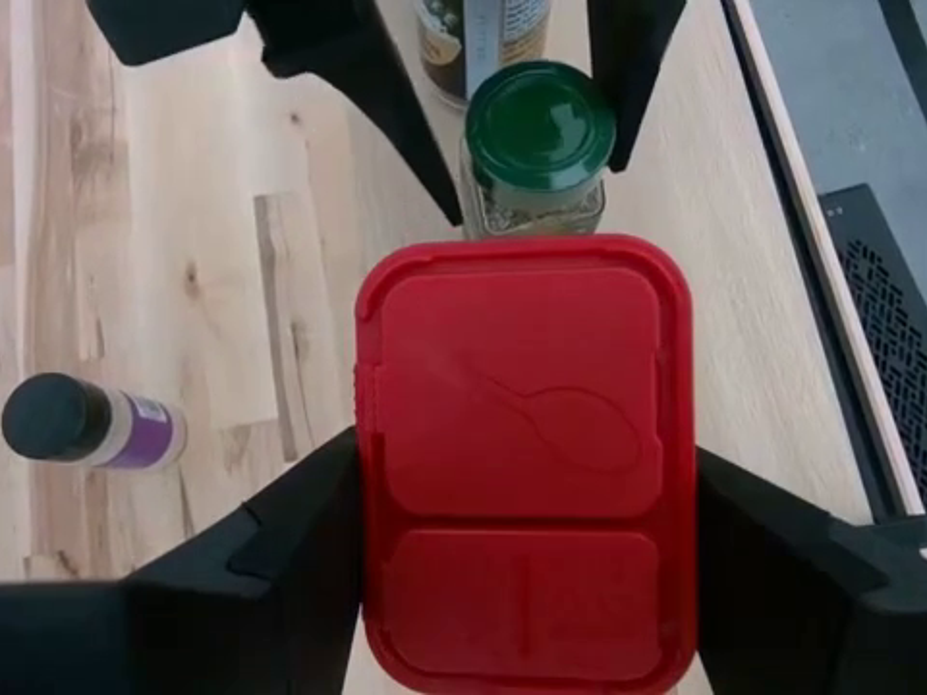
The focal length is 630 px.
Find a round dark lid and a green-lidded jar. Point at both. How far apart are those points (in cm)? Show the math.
Round dark lid: pixel (58, 408), depth ≈ 31.3 cm
Green-lidded jar: pixel (539, 122), depth ≈ 18.2 cm
Difference in the image plane ≈ 24.4 cm
Depth difference = 31.3 − 18.2 = 13.1 cm
Straight-line distance = √(difference in the image plane² + depth difference²) = √(24.4² + 13.1²) = 27.7 cm
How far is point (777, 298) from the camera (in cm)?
28.1
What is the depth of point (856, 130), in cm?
139.5
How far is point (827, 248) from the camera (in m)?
0.437
